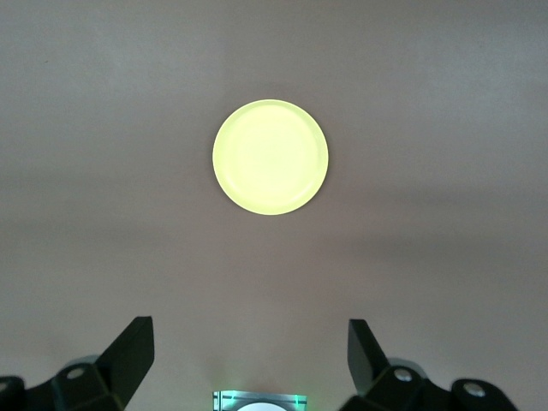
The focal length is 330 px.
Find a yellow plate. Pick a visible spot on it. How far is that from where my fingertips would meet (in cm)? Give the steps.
Where the fingertips would meet: at (254, 327), depth ≈ 16.4 cm
Yellow plate: at (271, 145), depth ≈ 53.5 cm
Ahead = object depth − fingertip depth = 53.5 − 16.4 = 37.1 cm
Right of the fingertips ≈ 0.2 cm
Down from the fingertips ≈ -15.8 cm
Total distance = √(ahead² + right² + down²) = √(37.1² + 0.2² + (-15.8)²) = 40.3 cm
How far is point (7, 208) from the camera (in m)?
0.58
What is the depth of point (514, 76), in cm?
49.8
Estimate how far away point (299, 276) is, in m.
0.60
